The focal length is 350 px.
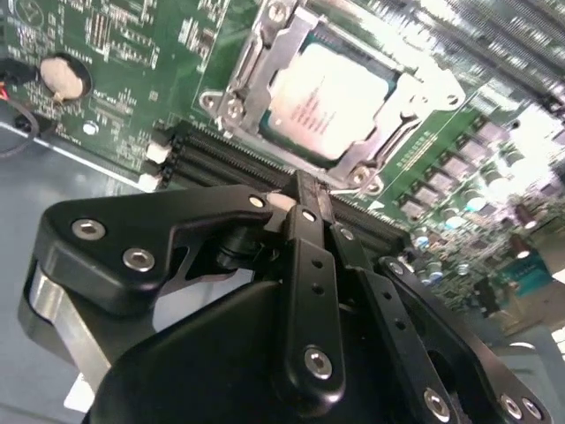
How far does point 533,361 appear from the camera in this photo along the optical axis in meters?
0.182

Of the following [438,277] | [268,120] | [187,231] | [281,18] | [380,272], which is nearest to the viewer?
[187,231]

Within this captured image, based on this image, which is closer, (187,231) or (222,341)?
(222,341)

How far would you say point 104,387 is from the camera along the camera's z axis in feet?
0.172

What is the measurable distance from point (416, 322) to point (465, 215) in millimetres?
110

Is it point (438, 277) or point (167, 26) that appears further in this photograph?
point (438, 277)

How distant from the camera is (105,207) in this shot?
0.078m

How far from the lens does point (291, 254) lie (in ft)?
0.303

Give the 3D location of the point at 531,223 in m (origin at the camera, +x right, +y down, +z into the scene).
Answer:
(0.126, 0.007, 0.174)

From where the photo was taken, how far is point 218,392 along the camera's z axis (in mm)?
57

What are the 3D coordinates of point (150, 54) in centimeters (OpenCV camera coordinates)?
(-5.9, -7.0, 15.7)

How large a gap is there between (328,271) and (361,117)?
8.8 centimetres

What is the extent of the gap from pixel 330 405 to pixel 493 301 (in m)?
0.191

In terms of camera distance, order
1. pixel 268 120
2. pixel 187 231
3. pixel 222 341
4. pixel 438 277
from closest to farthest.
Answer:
pixel 222 341 → pixel 187 231 → pixel 268 120 → pixel 438 277

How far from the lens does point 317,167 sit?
0.178m

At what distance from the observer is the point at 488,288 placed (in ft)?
0.702

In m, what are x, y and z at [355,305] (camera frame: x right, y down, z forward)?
(0.020, 0.026, 0.096)

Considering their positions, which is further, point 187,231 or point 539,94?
point 539,94

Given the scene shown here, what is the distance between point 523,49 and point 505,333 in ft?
0.526

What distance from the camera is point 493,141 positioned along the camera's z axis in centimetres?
15.5

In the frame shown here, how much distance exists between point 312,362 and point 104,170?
177 millimetres

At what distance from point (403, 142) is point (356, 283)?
0.296 feet

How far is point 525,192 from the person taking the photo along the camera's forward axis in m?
0.177
